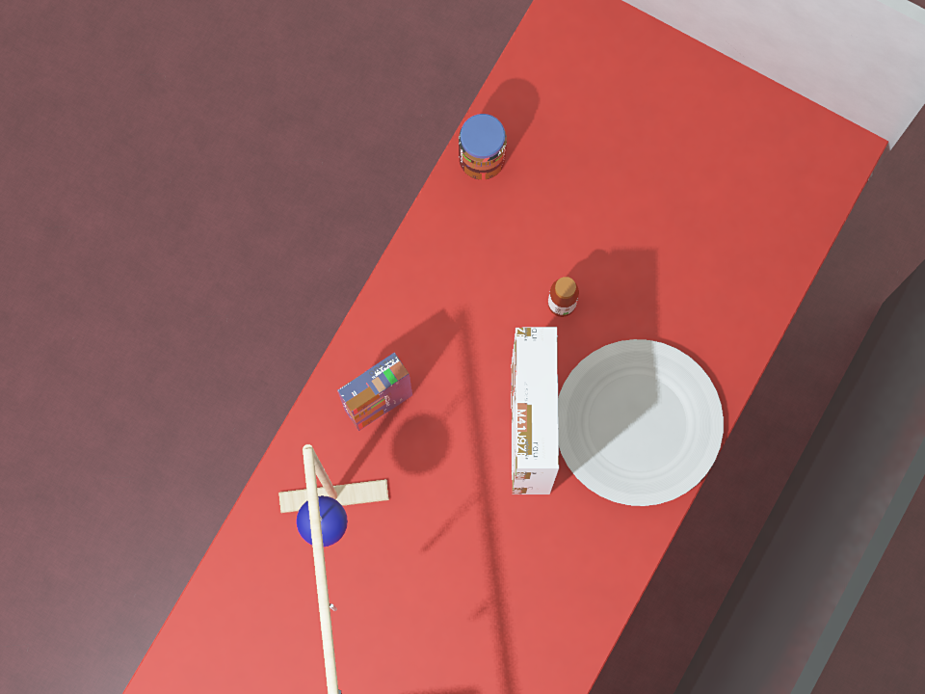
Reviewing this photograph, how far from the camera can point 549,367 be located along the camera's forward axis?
253.8 cm

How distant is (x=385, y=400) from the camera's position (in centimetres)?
271.7

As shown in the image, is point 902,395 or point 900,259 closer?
point 902,395

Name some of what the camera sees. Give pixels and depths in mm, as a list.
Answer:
- plate [639,422]: 2803 mm
- ball [329,520]: 2415 mm

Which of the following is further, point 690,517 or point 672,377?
point 690,517

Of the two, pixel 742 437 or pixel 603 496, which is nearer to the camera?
pixel 603 496

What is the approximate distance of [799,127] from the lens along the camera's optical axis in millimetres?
2900

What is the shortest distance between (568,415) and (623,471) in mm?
117

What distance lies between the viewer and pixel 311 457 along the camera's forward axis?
231.5 centimetres

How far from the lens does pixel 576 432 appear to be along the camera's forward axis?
2.79 metres

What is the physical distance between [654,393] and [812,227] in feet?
1.17

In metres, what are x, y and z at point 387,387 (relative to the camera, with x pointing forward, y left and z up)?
(2.641, 0.105, -0.058)

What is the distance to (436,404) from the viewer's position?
281.3cm

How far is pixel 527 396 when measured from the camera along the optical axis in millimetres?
2530

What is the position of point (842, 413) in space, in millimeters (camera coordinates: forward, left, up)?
(3276, -663, -115)

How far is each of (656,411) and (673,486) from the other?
11.6 cm

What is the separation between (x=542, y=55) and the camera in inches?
115.12

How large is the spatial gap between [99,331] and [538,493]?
122.3cm
